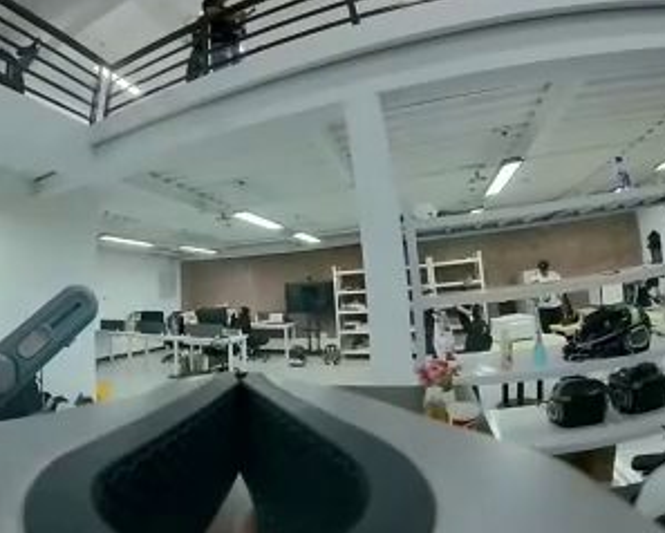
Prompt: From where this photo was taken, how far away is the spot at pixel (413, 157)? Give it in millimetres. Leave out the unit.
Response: 3560

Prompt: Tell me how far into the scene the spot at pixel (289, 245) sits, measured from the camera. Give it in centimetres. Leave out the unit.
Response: 605

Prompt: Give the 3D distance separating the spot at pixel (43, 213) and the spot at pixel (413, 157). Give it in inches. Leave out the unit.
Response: 168

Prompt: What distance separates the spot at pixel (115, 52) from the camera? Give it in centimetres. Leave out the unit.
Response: 457

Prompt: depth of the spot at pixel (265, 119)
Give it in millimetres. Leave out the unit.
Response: 1987

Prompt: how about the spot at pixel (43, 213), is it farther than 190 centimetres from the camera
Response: Yep.

